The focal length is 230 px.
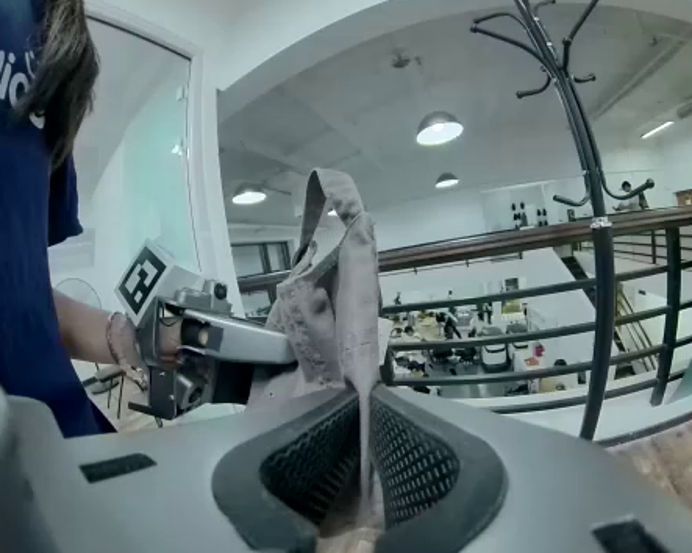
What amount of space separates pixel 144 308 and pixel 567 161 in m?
7.348

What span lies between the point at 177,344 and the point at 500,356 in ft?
21.429

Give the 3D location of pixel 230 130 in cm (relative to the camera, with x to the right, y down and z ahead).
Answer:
(-179.2, -220.7, 309.0)

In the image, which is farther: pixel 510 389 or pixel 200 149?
pixel 510 389

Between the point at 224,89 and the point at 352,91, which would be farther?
the point at 352,91

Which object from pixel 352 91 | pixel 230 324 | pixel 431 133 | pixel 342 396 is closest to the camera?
pixel 342 396

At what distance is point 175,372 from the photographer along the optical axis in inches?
7.32

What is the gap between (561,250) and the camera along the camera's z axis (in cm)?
466.9

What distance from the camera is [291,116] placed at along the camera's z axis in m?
3.110

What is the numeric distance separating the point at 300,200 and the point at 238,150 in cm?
144.3

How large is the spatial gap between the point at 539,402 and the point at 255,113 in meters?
4.165

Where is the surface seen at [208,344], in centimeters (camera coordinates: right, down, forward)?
(-11.3, 5.6, 17.8)

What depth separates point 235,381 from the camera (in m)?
0.222

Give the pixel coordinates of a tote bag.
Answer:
[335, 294]

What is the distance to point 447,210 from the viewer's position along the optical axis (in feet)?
18.922

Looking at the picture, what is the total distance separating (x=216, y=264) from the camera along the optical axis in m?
1.083

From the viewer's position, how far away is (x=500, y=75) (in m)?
2.507

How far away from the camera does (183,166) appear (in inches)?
39.26
